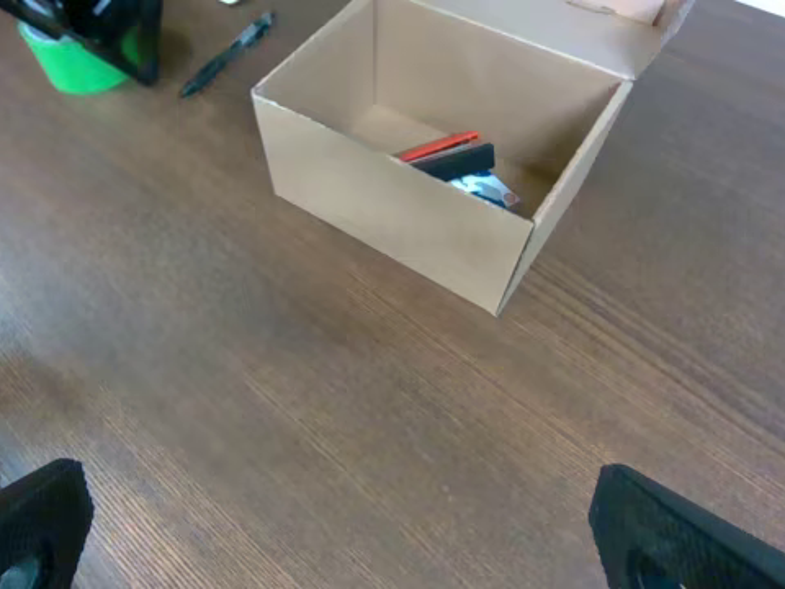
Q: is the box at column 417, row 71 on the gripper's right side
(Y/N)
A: Y
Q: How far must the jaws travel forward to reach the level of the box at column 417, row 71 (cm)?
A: 37.2
